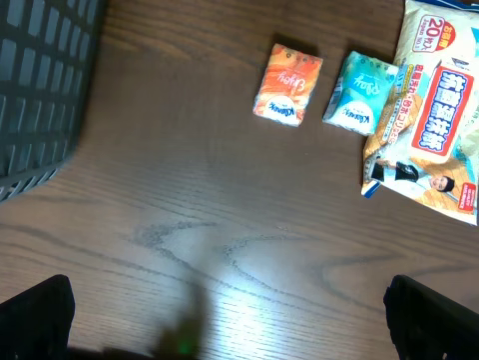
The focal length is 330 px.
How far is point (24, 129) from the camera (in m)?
0.247
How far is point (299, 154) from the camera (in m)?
0.372
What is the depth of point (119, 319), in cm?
41.0
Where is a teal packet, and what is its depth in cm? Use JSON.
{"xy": [368, 75], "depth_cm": 32.5}
